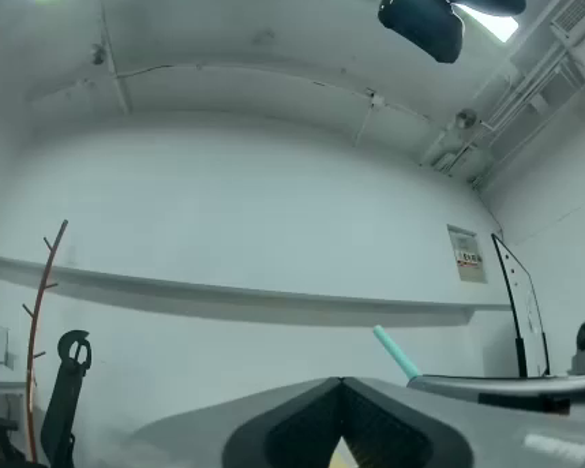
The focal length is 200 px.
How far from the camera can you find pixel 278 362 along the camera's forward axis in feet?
3.27

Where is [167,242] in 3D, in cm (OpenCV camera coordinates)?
(-72.5, 2.9, 114.1)

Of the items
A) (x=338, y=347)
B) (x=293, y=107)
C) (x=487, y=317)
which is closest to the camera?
(x=338, y=347)

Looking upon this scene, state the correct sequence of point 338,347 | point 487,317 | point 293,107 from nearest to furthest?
point 338,347 → point 487,317 → point 293,107

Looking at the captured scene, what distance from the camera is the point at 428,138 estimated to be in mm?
1805

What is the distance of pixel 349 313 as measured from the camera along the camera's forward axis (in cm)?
119.1

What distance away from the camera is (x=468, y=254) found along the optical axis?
1.42 m

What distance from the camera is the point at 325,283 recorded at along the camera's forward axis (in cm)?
111.6

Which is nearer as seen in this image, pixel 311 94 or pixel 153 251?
pixel 153 251

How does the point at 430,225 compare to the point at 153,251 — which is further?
the point at 430,225

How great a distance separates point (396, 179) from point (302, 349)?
164.2cm

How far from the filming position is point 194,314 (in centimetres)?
108.9

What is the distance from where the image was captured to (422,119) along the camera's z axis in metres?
1.62

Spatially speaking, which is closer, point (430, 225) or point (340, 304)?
point (340, 304)

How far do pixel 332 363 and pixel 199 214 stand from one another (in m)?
1.19

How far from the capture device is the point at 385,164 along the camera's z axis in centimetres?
184.2

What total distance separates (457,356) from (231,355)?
63.48 inches

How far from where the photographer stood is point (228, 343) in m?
1.03

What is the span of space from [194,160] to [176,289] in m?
0.94

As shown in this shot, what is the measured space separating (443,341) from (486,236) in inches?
51.70

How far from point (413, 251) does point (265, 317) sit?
3.682ft

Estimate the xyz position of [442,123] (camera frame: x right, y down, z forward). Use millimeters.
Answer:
(1416, -1173, 1637)

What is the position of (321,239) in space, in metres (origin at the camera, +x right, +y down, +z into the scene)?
(0.176, 0.032, 1.272)
